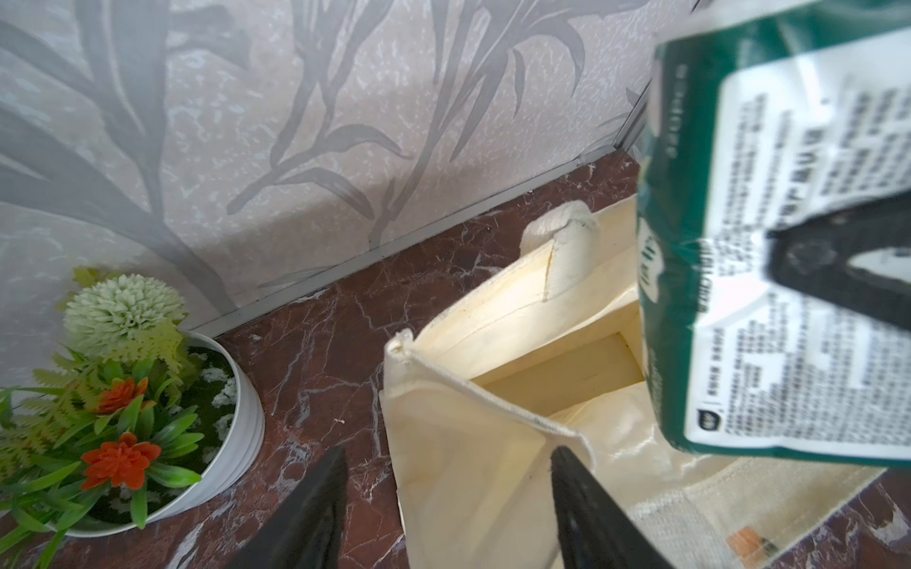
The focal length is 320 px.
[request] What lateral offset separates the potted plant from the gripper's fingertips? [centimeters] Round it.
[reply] Left by 19 cm.
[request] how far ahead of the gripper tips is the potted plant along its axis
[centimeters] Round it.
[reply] Approx. 7 cm.
